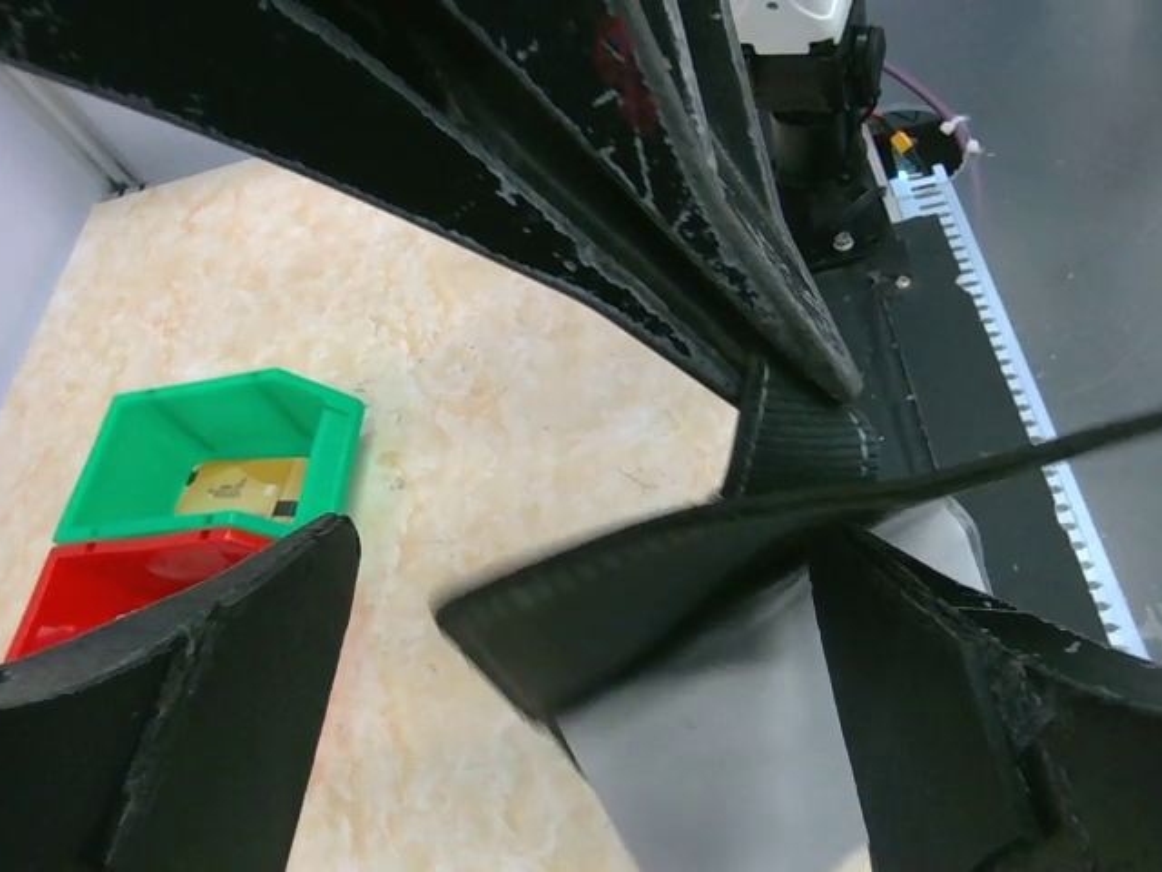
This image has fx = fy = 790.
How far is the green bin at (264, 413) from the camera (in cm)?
55.3
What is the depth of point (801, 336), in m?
0.098
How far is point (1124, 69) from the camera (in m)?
0.561
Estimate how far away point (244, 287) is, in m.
0.730
